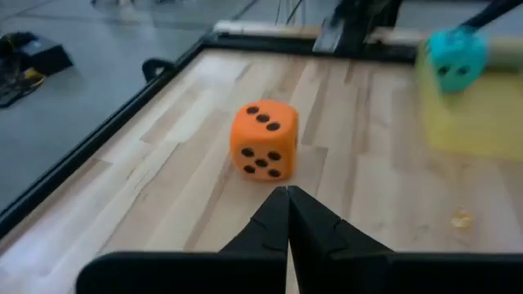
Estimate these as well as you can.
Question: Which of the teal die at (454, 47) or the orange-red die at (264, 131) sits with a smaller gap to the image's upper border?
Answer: The teal die

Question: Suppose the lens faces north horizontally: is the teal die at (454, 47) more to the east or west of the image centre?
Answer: East

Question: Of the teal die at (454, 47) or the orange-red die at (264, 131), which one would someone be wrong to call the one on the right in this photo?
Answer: The orange-red die

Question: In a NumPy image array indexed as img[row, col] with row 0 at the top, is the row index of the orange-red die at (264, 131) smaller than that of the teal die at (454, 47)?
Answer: No

